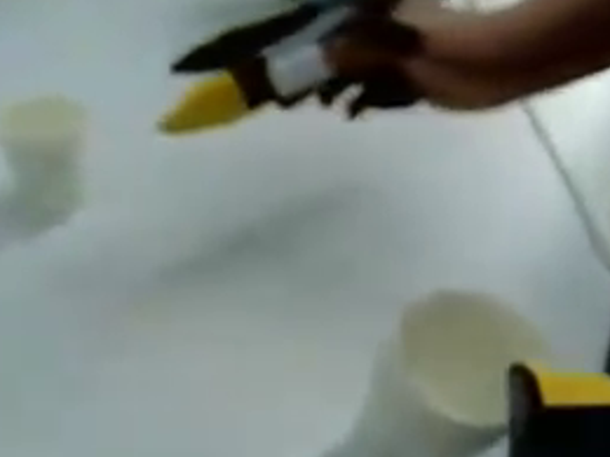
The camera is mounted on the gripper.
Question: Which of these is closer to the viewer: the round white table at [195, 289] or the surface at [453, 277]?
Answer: round white table at [195, 289]

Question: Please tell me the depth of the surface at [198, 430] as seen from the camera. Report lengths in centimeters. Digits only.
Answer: 26.5

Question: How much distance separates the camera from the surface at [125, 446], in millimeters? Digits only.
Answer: 246

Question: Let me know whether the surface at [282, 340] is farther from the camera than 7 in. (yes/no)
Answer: Yes

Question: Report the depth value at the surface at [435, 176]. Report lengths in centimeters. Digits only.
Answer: 51.1

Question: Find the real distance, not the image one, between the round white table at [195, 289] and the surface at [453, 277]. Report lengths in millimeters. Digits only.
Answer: 206

